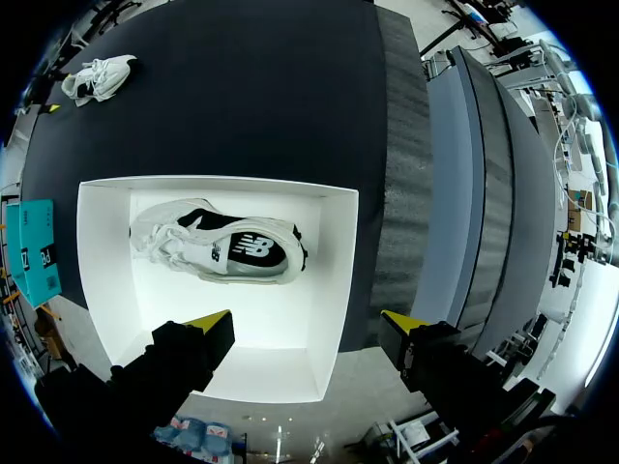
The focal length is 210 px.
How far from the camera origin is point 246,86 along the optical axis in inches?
11.23

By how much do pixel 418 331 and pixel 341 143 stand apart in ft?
1.079

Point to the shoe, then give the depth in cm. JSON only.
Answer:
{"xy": [218, 248], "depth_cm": 23.3}

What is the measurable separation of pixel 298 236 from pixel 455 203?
1.529 feet

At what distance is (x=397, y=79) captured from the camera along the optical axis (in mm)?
326

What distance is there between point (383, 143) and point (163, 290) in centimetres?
50.4

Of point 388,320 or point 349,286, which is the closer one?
point 388,320

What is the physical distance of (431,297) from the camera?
497 mm

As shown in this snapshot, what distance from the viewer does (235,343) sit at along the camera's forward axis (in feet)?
1.122

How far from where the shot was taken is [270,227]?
0.817 feet

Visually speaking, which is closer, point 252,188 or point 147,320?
point 252,188

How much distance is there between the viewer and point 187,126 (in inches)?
10.99

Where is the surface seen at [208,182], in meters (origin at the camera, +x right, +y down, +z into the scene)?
(-0.112, -0.062, 0.205)

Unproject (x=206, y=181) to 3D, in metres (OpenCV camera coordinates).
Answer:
(-0.109, -0.060, 0.195)

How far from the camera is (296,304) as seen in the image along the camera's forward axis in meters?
0.355

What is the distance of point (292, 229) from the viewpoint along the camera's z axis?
1.071 feet

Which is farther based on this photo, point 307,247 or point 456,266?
point 456,266

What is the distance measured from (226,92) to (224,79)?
3.4 cm
